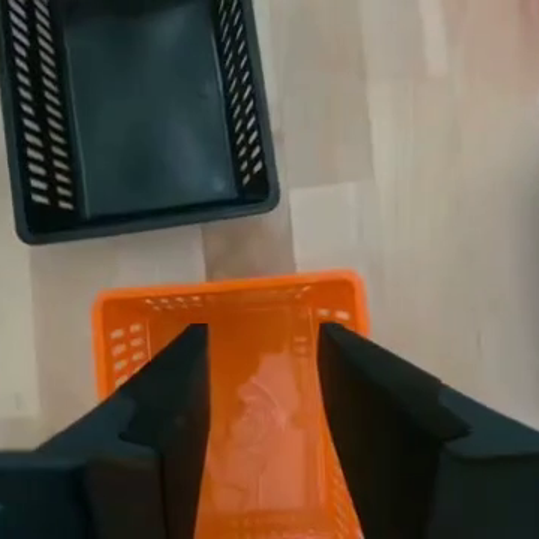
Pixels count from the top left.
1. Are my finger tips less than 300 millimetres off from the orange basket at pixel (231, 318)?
Yes.
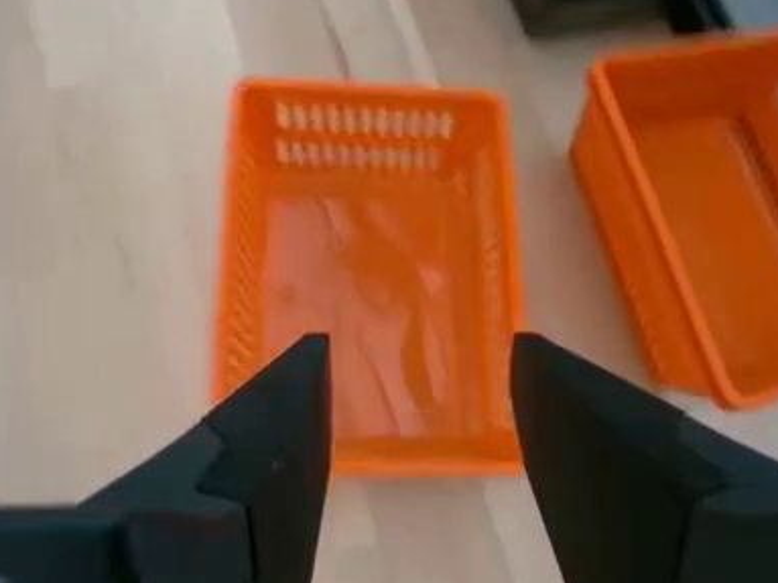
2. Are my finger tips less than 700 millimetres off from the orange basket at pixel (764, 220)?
Yes.
